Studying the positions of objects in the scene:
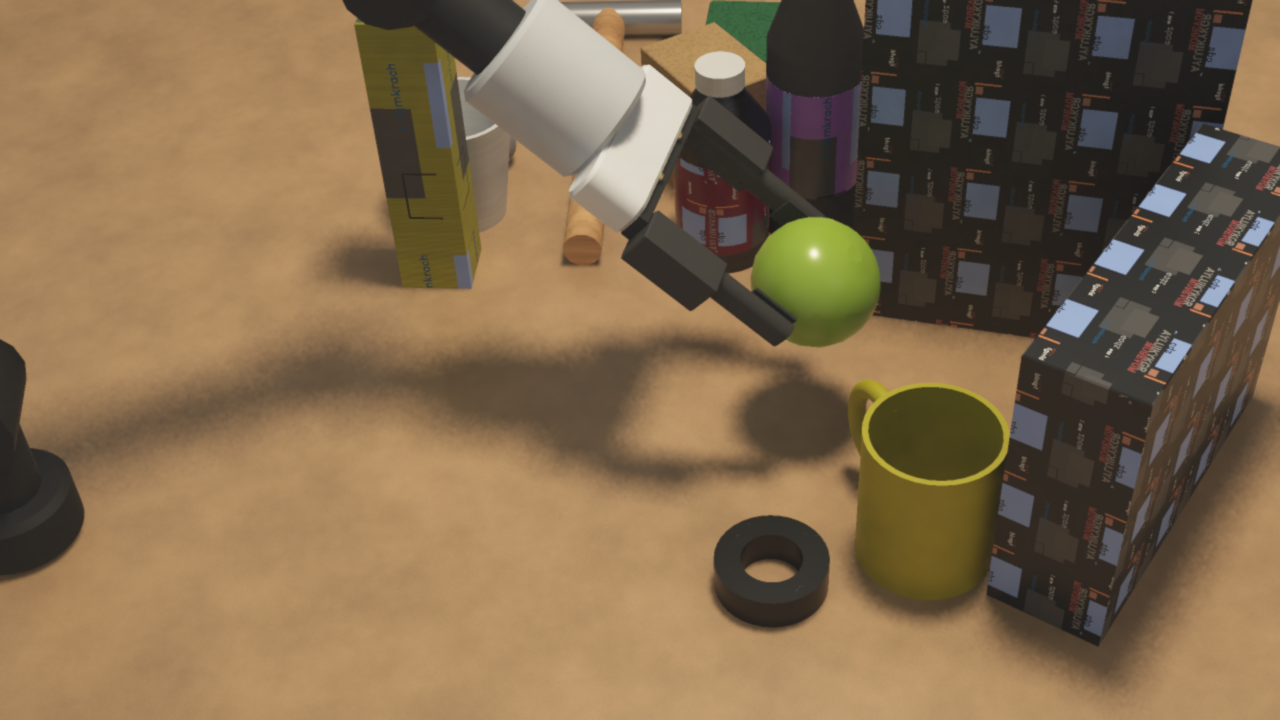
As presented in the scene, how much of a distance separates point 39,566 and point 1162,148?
640 millimetres

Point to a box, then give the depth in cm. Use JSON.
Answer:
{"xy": [421, 155], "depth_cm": 97.0}

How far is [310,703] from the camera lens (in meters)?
0.803

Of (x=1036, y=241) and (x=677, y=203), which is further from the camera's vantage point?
(x=677, y=203)

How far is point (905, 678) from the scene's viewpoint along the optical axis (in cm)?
79.8

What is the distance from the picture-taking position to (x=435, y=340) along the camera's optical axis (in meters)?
1.002

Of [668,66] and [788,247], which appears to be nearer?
[788,247]

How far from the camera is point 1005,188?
2.993 ft

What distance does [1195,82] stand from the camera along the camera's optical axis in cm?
83.9

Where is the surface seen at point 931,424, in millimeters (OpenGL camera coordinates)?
(151, -33, -845)

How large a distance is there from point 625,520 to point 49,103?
619 millimetres

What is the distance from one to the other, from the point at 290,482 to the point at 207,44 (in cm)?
50.0

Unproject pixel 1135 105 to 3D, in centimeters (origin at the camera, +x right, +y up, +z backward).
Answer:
(26.0, 13.4, -85.7)

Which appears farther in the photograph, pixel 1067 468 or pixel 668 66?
pixel 668 66

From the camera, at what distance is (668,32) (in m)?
1.244

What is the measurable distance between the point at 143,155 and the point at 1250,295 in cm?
75.8

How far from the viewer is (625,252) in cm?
81.8

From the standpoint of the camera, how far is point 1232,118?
1138 millimetres
